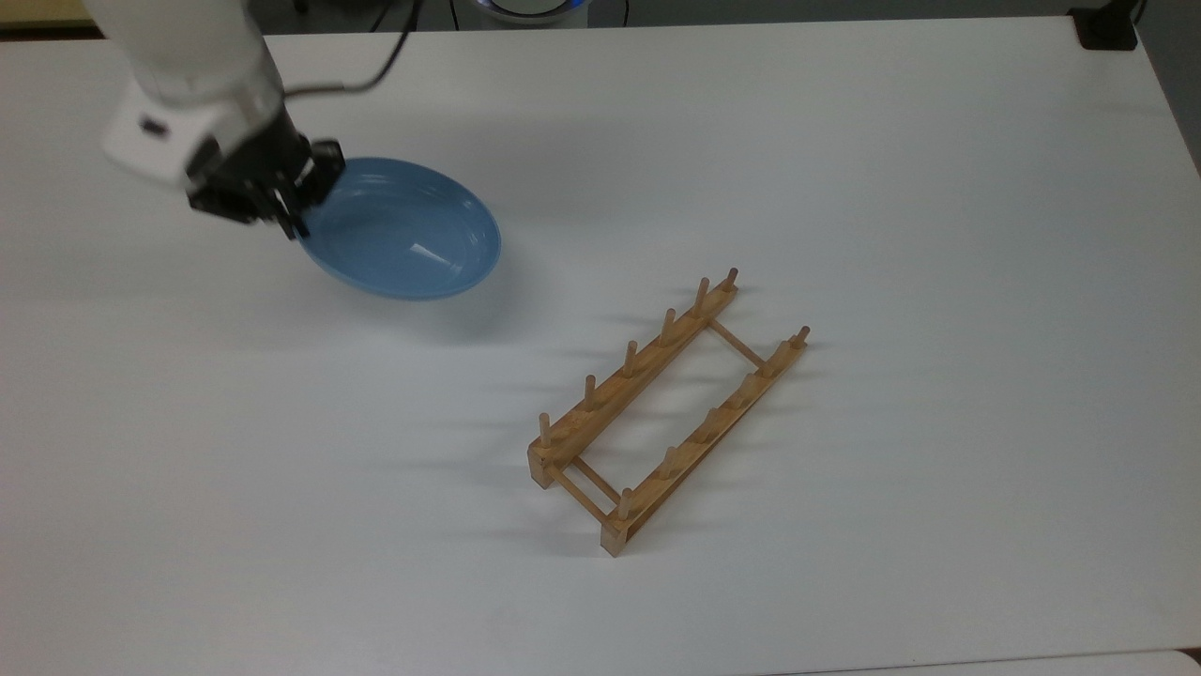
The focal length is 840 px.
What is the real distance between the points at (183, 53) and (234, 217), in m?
0.216
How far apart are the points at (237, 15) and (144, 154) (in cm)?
11.1
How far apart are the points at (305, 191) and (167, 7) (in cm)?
25.5
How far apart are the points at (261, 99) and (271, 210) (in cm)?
15.8
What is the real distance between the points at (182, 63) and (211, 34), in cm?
2.8
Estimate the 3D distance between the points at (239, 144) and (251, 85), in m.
0.056
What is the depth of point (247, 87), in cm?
55.8
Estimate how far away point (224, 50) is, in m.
0.528
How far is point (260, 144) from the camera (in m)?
0.610
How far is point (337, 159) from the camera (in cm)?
69.2
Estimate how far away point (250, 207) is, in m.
0.715
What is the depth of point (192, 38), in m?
0.502
